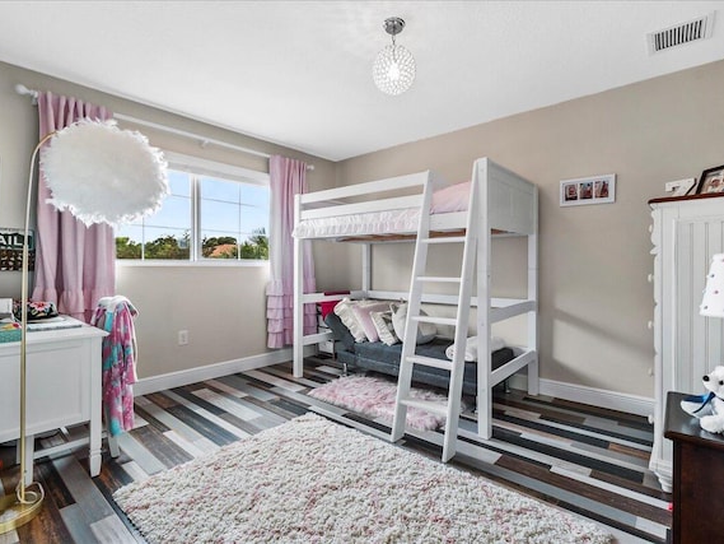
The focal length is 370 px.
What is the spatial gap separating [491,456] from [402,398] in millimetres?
586

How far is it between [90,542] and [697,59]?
4032 mm

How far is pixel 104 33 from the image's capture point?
217 cm

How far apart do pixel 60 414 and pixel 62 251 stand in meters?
1.25

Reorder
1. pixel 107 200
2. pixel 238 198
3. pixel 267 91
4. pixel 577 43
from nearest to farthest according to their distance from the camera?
pixel 107 200
pixel 577 43
pixel 267 91
pixel 238 198

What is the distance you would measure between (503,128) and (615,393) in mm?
2283

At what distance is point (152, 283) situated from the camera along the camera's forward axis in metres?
3.17

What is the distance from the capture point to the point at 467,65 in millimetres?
2370

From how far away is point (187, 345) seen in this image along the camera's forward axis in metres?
3.39

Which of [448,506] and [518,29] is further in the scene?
[518,29]

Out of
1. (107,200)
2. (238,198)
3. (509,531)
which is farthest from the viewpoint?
(238,198)

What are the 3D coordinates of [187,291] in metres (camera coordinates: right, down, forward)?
(-1.53, 0.17, 3.38)

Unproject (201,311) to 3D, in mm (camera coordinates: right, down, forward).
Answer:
(-1452, 358, 3468)

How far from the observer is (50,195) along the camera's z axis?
99.9 inches

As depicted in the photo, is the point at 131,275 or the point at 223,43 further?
the point at 131,275

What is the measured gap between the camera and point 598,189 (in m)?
2.71

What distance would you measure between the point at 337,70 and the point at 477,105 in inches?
46.6

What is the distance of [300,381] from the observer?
3.42 metres

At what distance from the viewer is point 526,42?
2123 mm

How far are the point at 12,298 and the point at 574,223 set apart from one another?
391 cm

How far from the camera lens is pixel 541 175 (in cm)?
300

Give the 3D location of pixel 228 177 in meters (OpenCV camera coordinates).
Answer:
(-1.27, -0.90, 3.63)

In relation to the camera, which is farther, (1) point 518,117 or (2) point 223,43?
(1) point 518,117
